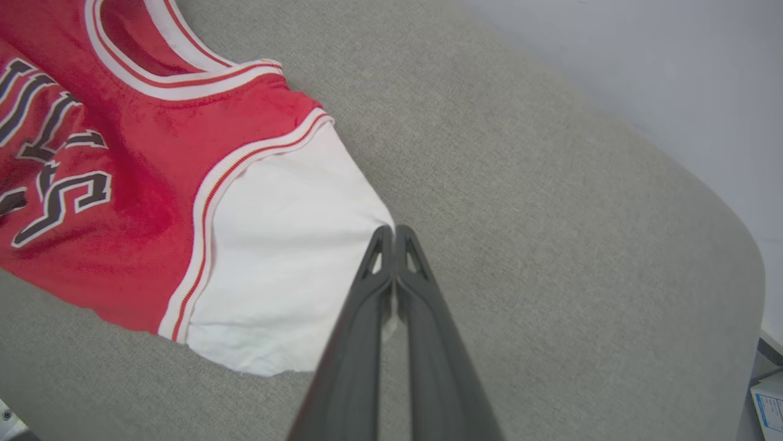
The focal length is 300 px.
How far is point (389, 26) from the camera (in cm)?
28.0
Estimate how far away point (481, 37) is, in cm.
30.4
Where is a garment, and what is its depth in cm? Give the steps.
Pixel: (172, 215)
Opposite edges: (95, 310), (224, 60)
Span in pixels = √((224 - 95)² + (310 - 60)²) = 281 px
Real span ≈ 18.9 cm
Depth = focal length × real span / span in pixels = 300 × 18.9 / 281 = 20.2 cm
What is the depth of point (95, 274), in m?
0.174
